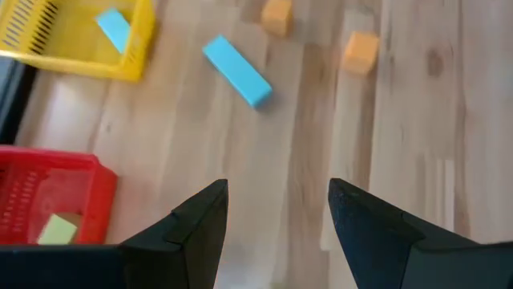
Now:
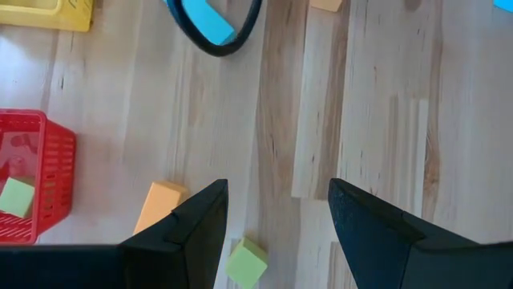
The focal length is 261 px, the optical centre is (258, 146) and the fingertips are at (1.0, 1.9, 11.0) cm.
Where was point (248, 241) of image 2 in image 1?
out of view
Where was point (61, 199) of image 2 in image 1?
[98, 239]
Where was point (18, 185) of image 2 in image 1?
[62, 223]
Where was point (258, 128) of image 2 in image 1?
[290, 178]
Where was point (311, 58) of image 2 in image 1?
[341, 116]
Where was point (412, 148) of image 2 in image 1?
[440, 208]
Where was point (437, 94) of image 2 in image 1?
[462, 155]
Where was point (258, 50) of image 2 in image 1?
[292, 105]
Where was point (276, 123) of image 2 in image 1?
[307, 175]
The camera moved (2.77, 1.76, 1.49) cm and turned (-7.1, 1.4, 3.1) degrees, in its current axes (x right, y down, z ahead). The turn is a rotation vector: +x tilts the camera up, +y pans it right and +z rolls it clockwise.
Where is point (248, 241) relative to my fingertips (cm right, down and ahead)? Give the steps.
Same point in image 1: out of view, so can't triangulate
Depth ≈ 25.4 cm
Right of the camera = (x - centre x) × depth / focal length = (248 - 258) × 25.4 / 261 = -1.0 cm
Down from the camera = (y - centre y) × depth / focal length = (241 - 146) × 25.4 / 261 = 9.2 cm
Offset = (right, down, depth) - fingertips = (-1.0, 9.2, 25.4) - (1.0, 1.9, 11.0) = (-2.0, 7.3, 14.4) cm
Between the fingers? no
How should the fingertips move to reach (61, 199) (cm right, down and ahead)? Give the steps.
Same point in image 1: (98, 239)
Lens distortion: small
Without the rotation = (98, 239) rotated by (7.1, -1.4, -3.1) degrees = (100, 213)
Disparity in x = 100 - 61 = 39 px
Pixels from centre = 100 - 258 = -158 px
Depth = (focal length × move right - pixels from centre × move ahead) / disparity = (261 × 2.77 - (-158) × 1.49) / 39 = (722.97 - (-235.42)) / 39 = 958.39 / 39 = 24.6 cm
Right of the camera ≈ -18.9 cm
Down from the camera ≈ 5.0 cm
Offset = (right, down, depth) - fingertips = (-18.9, 5.0, 24.6) - (1.0, 1.9, 11.0) = (-19.9, 3.1, 13.6) cm
Between the fingers? no
